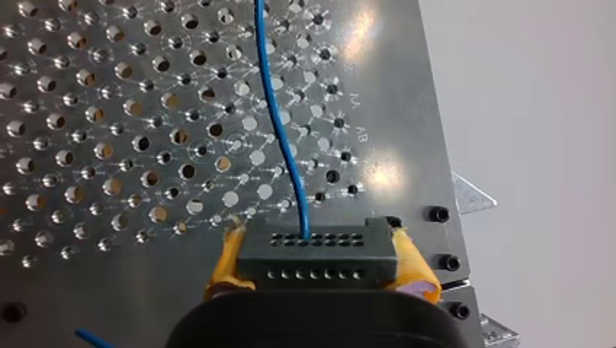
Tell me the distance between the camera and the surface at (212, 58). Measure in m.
0.243 metres

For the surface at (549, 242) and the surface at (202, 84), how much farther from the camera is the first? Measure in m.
0.050 metres

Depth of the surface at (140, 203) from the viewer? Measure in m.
0.240 metres

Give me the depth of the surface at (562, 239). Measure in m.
0.294 metres

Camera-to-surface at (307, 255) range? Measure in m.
0.107 metres

